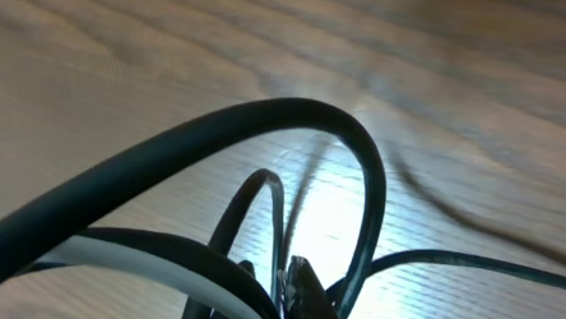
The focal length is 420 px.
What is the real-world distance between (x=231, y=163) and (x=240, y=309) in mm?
130

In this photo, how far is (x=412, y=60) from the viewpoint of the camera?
0.157 meters

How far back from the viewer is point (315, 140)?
17.9 cm

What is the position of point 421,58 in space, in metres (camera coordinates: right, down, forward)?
(0.051, -0.038, 0.155)

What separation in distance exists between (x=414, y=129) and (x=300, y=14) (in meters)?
0.065

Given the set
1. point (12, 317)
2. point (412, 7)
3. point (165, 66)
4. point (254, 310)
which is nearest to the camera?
point (254, 310)

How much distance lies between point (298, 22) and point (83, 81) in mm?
124

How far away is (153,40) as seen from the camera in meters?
0.193

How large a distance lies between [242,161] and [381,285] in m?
0.084

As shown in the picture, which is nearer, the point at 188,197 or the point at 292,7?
the point at 292,7

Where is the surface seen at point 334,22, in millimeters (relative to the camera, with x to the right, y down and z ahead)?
(20, -54, 162)

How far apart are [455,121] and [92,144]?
0.184 m

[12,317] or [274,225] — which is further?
[12,317]

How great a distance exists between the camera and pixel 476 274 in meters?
0.171

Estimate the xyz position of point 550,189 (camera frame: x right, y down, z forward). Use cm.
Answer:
(9.7, 1.1, 15.3)

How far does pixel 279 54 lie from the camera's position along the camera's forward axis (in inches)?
6.83

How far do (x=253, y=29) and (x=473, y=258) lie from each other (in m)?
0.131

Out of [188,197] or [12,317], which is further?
[12,317]

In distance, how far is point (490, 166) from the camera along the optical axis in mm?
158

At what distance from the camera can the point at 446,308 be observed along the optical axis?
180mm

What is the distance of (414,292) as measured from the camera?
0.601ft

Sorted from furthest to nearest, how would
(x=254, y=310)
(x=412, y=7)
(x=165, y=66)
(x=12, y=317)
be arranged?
1. (x=12, y=317)
2. (x=165, y=66)
3. (x=412, y=7)
4. (x=254, y=310)

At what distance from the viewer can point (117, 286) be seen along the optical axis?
0.251 metres
